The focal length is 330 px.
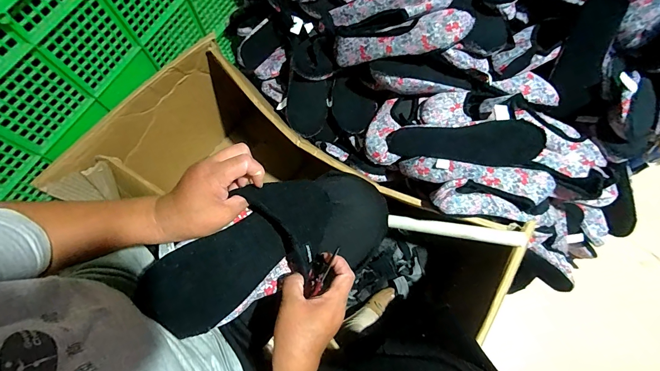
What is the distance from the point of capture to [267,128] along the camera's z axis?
0.888m

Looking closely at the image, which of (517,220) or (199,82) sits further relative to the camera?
(199,82)

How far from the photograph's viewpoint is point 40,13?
1.651 feet

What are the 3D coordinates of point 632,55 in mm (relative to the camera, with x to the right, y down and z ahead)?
(605, -259, 665)

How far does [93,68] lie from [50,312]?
0.527m

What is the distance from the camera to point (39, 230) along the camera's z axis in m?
0.316

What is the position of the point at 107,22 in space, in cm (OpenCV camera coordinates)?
(-40.0, -29.5, 60.0)

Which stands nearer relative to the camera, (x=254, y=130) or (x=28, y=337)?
(x=28, y=337)

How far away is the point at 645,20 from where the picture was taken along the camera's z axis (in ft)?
2.033

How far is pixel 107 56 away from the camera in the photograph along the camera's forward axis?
630 millimetres

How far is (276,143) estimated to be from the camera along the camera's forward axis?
34.88 inches

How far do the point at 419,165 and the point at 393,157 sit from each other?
0.062 meters

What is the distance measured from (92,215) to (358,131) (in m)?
0.499

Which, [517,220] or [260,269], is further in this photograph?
[517,220]

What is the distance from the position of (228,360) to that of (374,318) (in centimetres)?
39.6

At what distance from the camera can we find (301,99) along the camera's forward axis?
743 mm

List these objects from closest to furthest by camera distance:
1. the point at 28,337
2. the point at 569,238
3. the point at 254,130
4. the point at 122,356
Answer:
the point at 28,337, the point at 122,356, the point at 569,238, the point at 254,130

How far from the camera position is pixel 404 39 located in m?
0.600

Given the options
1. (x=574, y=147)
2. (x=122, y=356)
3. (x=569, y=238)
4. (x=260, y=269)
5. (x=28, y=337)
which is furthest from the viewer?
(x=569, y=238)

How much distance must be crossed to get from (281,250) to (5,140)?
1.694 feet

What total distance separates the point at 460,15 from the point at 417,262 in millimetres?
500

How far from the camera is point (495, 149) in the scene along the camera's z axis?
60.0 cm

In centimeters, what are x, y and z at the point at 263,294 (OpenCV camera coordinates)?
(-8.0, 13.1, 40.1)
